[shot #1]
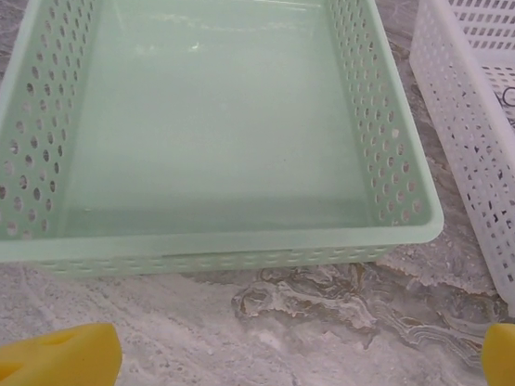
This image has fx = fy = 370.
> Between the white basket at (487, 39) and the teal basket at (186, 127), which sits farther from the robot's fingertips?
white basket
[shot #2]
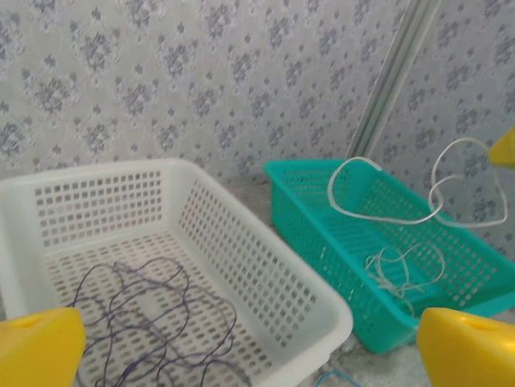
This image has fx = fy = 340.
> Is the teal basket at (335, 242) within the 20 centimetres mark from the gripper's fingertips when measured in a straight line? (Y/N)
N.
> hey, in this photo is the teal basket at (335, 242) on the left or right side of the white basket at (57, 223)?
right
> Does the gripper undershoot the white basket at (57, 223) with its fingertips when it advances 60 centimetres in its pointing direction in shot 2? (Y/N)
N.
